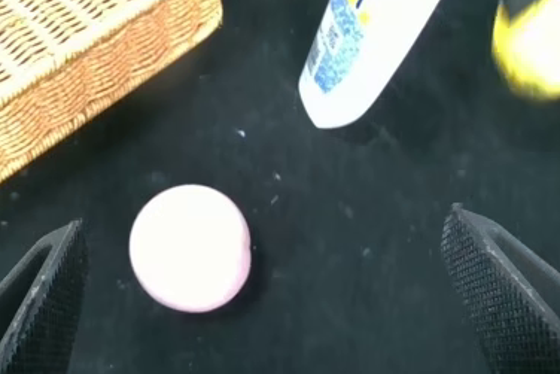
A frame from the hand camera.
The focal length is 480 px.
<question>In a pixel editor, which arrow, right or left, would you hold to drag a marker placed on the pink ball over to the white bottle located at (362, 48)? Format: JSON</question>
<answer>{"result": "right"}</answer>
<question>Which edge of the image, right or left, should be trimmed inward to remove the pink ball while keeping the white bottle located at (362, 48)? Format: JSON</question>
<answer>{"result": "left"}</answer>
